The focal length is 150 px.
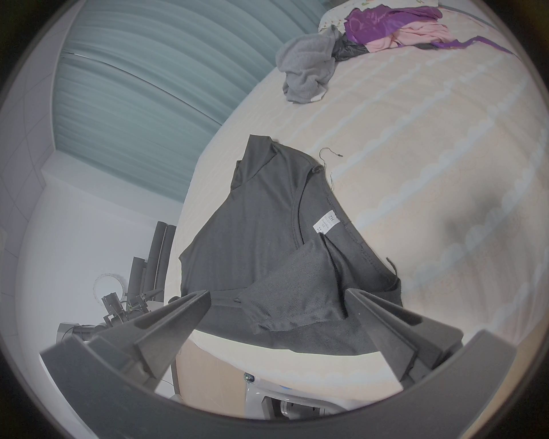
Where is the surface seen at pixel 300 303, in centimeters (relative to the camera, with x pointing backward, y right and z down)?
(-14.4, 2.8, 9.0)

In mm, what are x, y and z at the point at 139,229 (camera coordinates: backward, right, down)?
(-1781, -2062, 163)

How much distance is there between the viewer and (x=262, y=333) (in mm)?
178

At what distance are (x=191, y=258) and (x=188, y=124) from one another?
1.555 meters

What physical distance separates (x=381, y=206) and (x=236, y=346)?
0.992ft

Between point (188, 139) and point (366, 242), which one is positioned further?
point (188, 139)

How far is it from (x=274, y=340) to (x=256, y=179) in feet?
0.955

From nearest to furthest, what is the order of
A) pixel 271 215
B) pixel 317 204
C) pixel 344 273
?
pixel 344 273
pixel 317 204
pixel 271 215

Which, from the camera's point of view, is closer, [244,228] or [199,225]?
[244,228]

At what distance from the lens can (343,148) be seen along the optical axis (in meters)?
0.190

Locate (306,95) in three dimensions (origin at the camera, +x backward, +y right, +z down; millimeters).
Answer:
(-264, 72, -275)

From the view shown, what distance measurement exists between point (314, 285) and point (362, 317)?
8.3 cm

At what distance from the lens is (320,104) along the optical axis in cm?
25.9

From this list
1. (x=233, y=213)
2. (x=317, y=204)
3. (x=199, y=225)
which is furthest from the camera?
(x=199, y=225)

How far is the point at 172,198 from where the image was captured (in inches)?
89.39

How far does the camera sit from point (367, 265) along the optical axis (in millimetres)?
125

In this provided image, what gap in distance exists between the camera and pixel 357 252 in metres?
0.136

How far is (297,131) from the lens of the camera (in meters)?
0.281

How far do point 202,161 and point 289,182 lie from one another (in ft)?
3.509

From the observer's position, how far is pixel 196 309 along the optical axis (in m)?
0.073

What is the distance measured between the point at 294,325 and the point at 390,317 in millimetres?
130

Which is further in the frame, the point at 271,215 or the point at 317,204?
the point at 271,215

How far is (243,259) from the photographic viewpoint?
25.9cm
